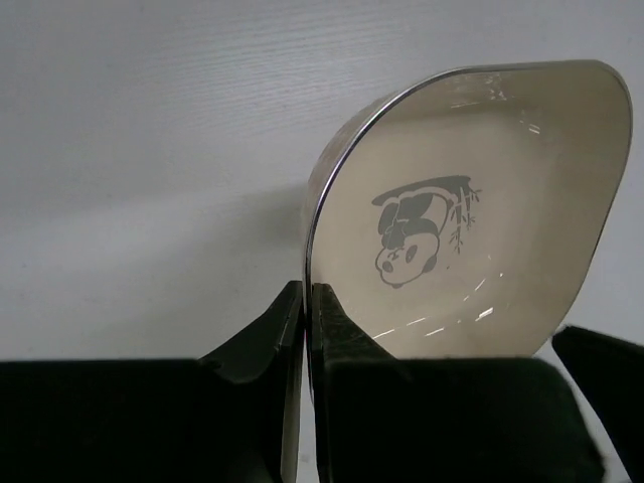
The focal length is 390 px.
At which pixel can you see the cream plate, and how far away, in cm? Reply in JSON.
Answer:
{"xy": [473, 211], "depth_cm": 17.5}

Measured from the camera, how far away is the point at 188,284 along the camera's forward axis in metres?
0.258

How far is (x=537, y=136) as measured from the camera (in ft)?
0.544

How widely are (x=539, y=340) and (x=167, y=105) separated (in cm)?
24.0

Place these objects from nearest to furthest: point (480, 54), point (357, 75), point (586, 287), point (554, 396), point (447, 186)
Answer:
1. point (554, 396)
2. point (447, 186)
3. point (357, 75)
4. point (480, 54)
5. point (586, 287)

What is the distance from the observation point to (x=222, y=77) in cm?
24.0

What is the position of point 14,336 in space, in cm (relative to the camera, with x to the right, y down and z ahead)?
(-18.9, 5.4, 23.7)

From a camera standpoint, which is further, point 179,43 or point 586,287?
point 586,287

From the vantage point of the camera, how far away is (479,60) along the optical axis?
0.925 ft

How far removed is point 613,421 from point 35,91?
12.01 inches

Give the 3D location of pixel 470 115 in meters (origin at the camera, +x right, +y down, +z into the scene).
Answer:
(0.057, -0.052, 0.153)

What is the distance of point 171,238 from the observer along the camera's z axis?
0.250 m

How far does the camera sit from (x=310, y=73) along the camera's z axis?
0.253m

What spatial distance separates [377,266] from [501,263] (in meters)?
0.071

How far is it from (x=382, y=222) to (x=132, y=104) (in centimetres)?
17.1

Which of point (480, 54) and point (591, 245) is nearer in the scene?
point (591, 245)

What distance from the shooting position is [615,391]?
124 millimetres

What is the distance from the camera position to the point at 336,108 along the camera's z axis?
262 millimetres
